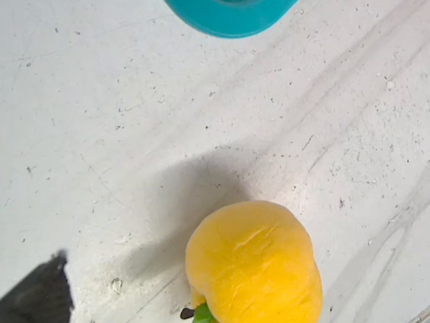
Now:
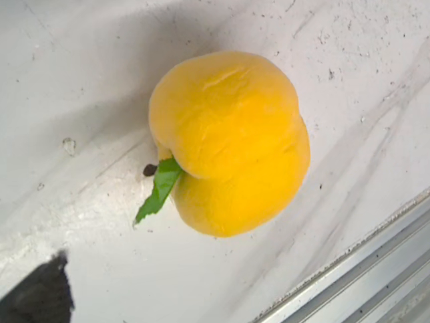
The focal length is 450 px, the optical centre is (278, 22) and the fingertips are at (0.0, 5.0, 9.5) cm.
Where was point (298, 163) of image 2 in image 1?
[313, 311]
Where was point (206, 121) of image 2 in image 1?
[237, 280]
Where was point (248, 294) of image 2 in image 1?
out of view
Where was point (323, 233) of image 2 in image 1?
out of view
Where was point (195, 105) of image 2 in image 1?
[227, 265]
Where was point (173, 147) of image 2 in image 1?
[207, 296]
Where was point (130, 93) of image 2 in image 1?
[169, 234]
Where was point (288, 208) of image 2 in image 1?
out of view
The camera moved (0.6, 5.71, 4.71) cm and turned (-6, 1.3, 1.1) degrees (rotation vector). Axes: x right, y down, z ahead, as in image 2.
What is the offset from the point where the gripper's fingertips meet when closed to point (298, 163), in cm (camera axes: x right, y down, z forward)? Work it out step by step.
Same point in image 1: (313, 311)
Lens distortion: small, but non-square pixels can throw off triangulation
Depth by eye ≈ 20.4 cm
Right of the camera ≈ 0.9 cm
Down from the camera ≈ 6.0 cm
Offset = (right, down, depth) - fingertips = (0.9, 6.0, 20.4) - (0.0, 5.0, 9.5) = (0.9, 1.0, 10.9) cm
Would the fingertips close on that exact spot? no
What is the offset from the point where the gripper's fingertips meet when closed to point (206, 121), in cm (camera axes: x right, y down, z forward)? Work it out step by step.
Same point in image 1: (237, 280)
Lens distortion: small, but non-square pixels can throw off triangulation
Depth by eye ≈ 18.2 cm
Right of the camera ≈ -2.9 cm
Down from the camera ≈ 3.7 cm
Offset = (right, down, depth) - fingertips = (-2.9, 3.7, 18.2) - (0.0, 5.0, 9.5) = (-2.9, -1.3, 8.7) cm
Would the fingertips close on that exact spot? no
